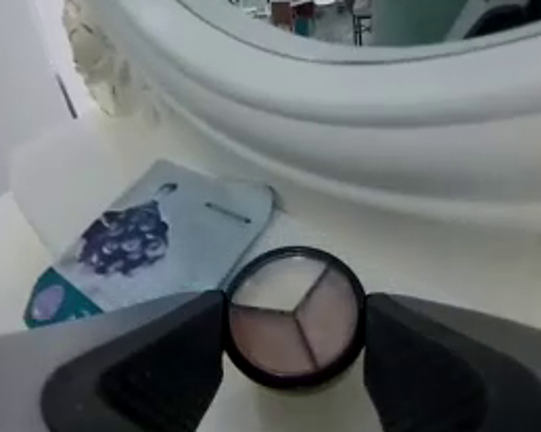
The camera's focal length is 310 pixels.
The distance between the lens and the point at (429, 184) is 3 inches.
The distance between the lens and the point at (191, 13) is 6 inches.
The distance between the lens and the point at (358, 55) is 5 inches.
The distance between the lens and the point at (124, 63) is 9 inches.
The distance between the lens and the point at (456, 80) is 3 inches.
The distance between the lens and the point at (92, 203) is 9 inches.
